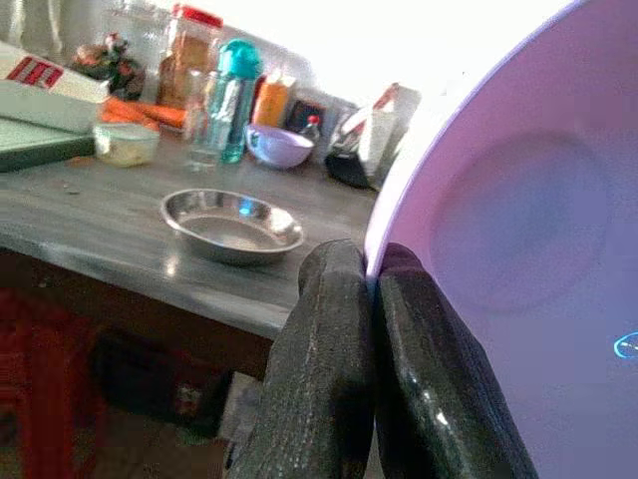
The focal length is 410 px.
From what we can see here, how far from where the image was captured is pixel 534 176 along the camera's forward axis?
0.124 metres

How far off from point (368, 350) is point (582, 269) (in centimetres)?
11.5

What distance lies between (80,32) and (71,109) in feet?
1.929

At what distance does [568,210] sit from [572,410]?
2.86 inches

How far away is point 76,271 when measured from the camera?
34.0cm

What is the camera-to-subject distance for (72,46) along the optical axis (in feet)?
3.226

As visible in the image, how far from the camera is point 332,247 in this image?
8.9 centimetres

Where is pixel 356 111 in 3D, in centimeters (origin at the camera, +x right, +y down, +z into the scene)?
(8.9, -28.0, 91.4)

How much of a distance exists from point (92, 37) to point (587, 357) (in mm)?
1170

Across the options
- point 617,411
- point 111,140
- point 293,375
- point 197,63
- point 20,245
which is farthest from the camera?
point 197,63

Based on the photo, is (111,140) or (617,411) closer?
(617,411)

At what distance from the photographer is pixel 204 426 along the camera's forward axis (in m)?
1.029

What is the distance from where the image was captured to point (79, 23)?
966 millimetres

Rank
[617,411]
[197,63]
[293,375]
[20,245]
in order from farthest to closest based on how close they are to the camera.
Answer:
[197,63] > [20,245] > [617,411] > [293,375]

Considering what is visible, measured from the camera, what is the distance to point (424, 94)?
91.9 centimetres

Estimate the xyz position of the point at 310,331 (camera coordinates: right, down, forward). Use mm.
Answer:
(-1, 15, 63)

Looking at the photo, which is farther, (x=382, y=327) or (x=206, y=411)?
(x=206, y=411)

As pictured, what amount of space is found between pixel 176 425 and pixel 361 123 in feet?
2.875

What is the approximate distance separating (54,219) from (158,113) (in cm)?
53.3

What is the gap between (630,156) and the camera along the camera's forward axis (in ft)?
0.403

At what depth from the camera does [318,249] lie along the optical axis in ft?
0.300

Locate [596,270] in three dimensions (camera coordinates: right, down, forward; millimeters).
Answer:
(97, 13, 139)

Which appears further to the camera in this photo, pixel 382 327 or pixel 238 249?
pixel 238 249
